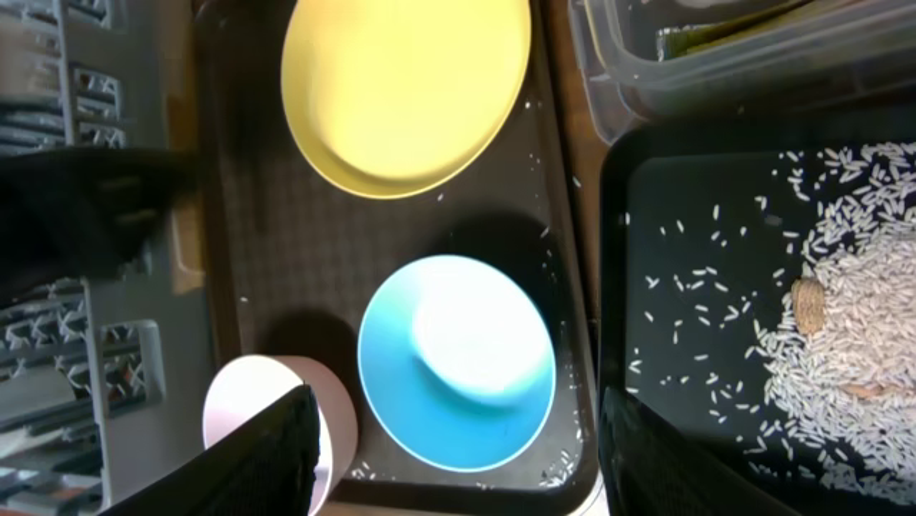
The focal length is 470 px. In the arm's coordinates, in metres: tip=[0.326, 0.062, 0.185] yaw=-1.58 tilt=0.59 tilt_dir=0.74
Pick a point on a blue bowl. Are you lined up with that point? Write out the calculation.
Blue bowl: at (455, 363)
Going straight down, the gripper lands at: (590, 315)
Offset right in the picture ≈ -0.084 m
Offset up in the picture ≈ -0.036 m
Picture right, in the arm's axes = (cos(yaw), sin(yaw)) = (cos(-1.58), sin(-1.58)) = (-0.009, -1.000)
Picture up, in the arm's axes = (-sin(yaw), cos(yaw)) = (1.000, -0.009)
Move = offset right * picture right + offset up * picture up = -0.084 * (-0.009, -1.000) + (-0.036) * (1.000, -0.009) = (-0.035, 0.084) m
Target = tip + move = (0.326, 0.062) + (-0.035, 0.084) = (0.291, 0.146) m
Length of the move = sqrt((-0.035)^2 + 0.084^2) = 0.091 m
Lined up (within 0.02 m)? 0.091 >= 0.02, so no
